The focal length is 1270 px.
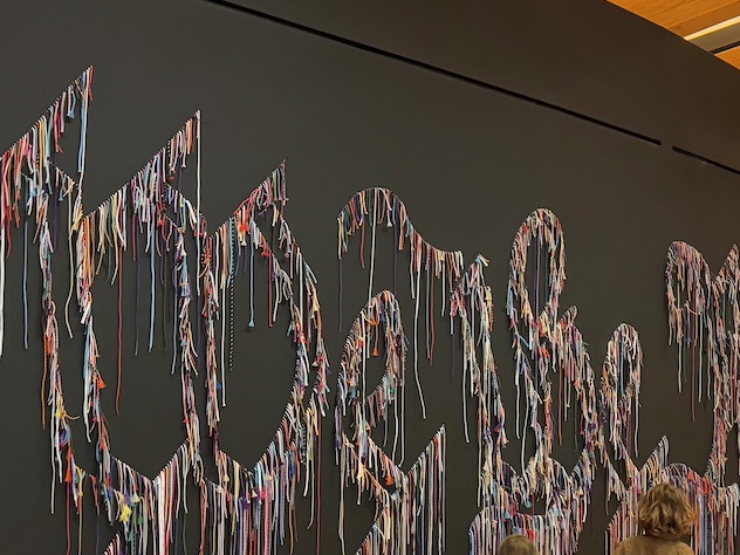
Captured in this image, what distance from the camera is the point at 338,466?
483 centimetres

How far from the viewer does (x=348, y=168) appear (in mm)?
5044

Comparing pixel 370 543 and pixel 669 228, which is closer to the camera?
pixel 370 543

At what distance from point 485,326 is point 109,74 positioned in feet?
6.80

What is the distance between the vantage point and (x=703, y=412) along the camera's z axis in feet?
23.9

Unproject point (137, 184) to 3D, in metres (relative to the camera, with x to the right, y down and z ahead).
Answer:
(-0.78, -0.31, 4.34)

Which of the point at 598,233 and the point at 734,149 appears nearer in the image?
the point at 598,233

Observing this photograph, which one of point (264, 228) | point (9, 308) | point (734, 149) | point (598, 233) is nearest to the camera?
point (9, 308)

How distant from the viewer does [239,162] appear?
4.66 meters

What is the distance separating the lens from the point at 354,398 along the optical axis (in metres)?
4.94

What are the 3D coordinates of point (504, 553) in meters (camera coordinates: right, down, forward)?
(0.51, 1.05, 4.77)

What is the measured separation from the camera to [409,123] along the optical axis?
5.32 m

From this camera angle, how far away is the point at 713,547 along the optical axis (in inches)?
284

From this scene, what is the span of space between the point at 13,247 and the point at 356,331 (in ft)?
4.81

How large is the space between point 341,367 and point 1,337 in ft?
4.60

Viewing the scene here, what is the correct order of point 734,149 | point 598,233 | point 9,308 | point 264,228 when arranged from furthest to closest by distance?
point 734,149
point 598,233
point 264,228
point 9,308

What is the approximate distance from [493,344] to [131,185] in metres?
1.98

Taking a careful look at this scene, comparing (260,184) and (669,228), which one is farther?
(669,228)

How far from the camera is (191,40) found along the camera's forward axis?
4.57 meters

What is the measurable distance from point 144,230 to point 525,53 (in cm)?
236

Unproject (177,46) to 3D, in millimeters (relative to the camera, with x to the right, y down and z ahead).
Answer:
(-664, -794, 4523)

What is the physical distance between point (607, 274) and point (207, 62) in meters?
2.67

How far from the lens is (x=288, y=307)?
472cm
